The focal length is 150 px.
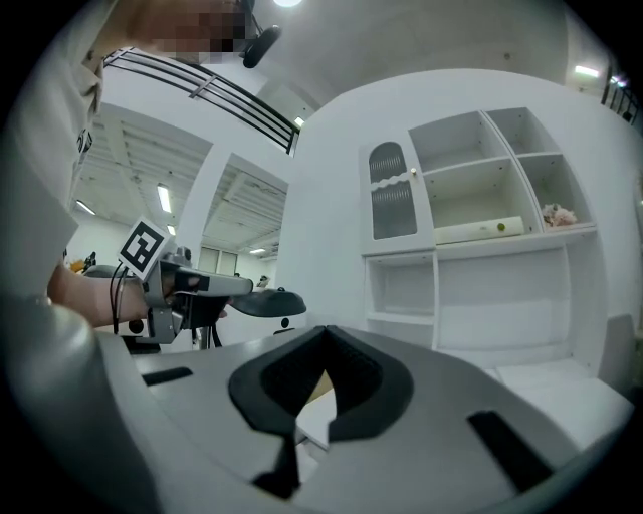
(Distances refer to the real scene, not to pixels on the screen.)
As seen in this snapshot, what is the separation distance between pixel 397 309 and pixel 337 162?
1.264 meters

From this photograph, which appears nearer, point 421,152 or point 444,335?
point 444,335

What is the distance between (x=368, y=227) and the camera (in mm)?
628

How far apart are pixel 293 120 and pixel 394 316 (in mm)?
3211

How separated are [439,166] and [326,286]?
40.44 inches

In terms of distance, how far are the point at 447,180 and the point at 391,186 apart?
0.813ft

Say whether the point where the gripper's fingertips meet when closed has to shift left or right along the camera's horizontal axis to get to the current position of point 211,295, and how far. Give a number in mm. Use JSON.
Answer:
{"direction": "left", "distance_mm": 130}

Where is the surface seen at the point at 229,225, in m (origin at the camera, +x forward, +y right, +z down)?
(3.448, -2.399, -0.712)

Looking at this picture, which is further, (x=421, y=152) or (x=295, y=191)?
(x=295, y=191)

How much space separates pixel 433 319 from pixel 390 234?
1.127ft

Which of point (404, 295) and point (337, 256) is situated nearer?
point (404, 295)

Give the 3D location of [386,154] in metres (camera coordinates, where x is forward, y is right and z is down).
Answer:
(0.630, 0.299, -0.482)

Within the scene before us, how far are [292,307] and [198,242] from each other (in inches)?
36.61

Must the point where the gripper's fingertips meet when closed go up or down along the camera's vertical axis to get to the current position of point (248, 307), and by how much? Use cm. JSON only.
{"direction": "down", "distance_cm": 19.6}

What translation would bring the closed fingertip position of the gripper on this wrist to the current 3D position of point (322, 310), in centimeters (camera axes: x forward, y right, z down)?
(91.3, -1.0, 34.6)

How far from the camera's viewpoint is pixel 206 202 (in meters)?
1.055

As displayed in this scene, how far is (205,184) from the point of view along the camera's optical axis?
1045 mm

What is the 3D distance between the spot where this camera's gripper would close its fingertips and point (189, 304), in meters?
0.187

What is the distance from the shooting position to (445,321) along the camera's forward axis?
0.542m

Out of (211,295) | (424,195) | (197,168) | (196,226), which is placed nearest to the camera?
(211,295)

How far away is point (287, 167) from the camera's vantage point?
1.769 metres

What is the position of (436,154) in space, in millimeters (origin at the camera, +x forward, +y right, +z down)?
(651, 633, -563)

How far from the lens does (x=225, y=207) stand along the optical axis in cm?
261.4

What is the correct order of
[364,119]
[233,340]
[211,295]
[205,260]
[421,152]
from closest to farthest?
1. [211,295]
2. [233,340]
3. [421,152]
4. [364,119]
5. [205,260]

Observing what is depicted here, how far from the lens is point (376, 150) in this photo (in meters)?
0.674

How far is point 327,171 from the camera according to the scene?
4.309 ft

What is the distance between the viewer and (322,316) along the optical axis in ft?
3.309
